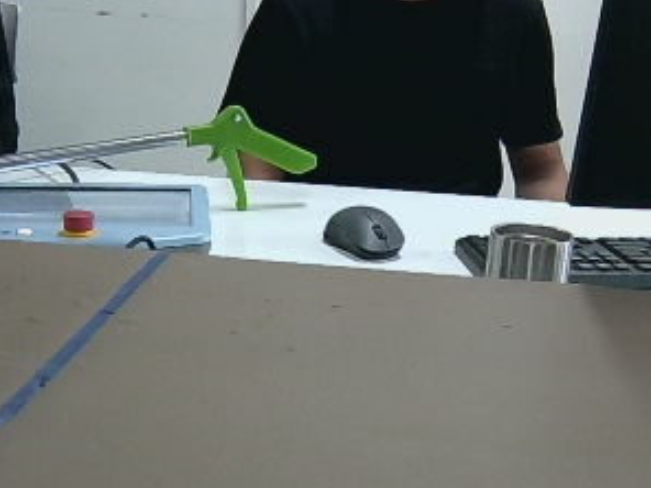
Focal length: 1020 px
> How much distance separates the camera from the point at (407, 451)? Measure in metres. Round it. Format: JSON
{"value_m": 0.42}
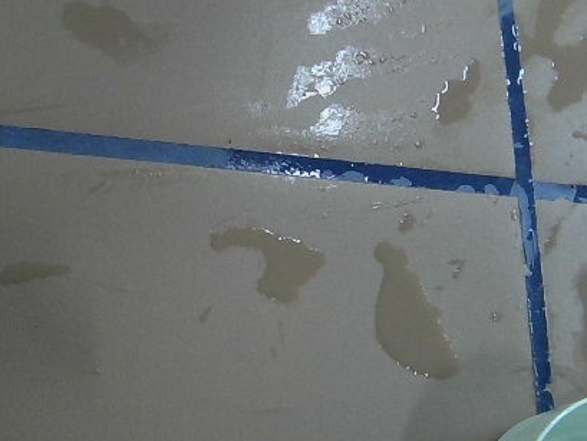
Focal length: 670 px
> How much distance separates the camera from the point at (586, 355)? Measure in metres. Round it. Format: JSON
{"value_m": 0.35}
